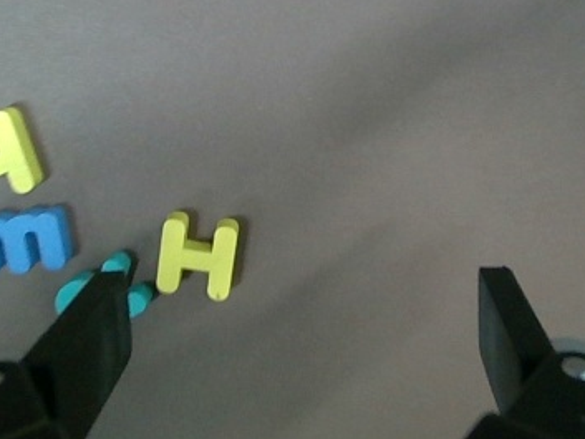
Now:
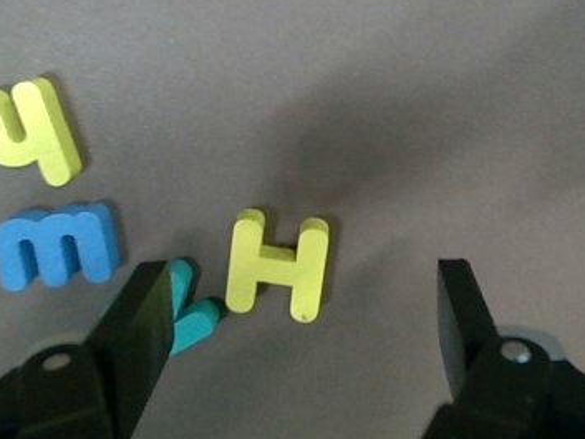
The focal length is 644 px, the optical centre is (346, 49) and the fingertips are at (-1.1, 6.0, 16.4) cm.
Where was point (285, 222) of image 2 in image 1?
[205, 221]
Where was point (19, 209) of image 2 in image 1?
out of view
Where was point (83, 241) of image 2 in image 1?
[43, 236]
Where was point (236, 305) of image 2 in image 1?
[164, 287]
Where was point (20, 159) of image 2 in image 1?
out of view
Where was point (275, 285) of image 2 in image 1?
[196, 271]
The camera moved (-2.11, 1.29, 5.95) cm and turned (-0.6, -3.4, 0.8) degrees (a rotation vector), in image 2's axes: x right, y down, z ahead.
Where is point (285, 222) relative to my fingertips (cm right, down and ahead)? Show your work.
Match in image 1: (205, 221)
Lens distortion: small
Without the rotation = (205, 221) rotated by (0.6, 3.4, -0.8) degrees = (247, 214)
Parallax in x = 247 − 285 = -38 px
Pixels from centre = 247 − 346 = -99 px
Depth = (focal length × move right − pixels from centre × move ahead) ÷ parallax = (644 × (-2.11) − (-99) × 5.95) ÷ (-38) = (-1358.84 − (-589.05)) ÷ (-38) = -769.79 ÷ (-38) = 20.3 cm
Right of the camera = (x − centre x) × depth ÷ focal length = (285 − 346) × 20.3 ÷ 644 = -1.9 cm
Down from the camera = (y − centre y) × depth ÷ focal length = (222 − 49) × 20.3 ÷ 644 = 5.5 cm
From the fingertips = (right, down, depth) − fingertips = (-1.9, 5.5, 20.3) − (-1.1, 6.0, 16.4) = (-0.8, -0.5, 3.9) cm
Between the fingers? no
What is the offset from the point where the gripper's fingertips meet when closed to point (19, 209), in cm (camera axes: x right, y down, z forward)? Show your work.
Match in image 1: out of view, so can't triangulate
Depth by eye ≈ 20.5 cm
Right of the camera = (x − centre x) × depth ÷ focal length = (19 − 346) × 20.5 ÷ 644 = -10.4 cm
Down from the camera = (y − centre y) × depth ÷ focal length = (209 − 49) × 20.5 ÷ 644 = 5.1 cm
From the fingertips = (right, down, depth) − fingertips = (-10.4, 5.1, 20.5) − (-1.1, 6.0, 16.4) = (-9.3, -0.9, 4.1) cm
Between the fingers? no
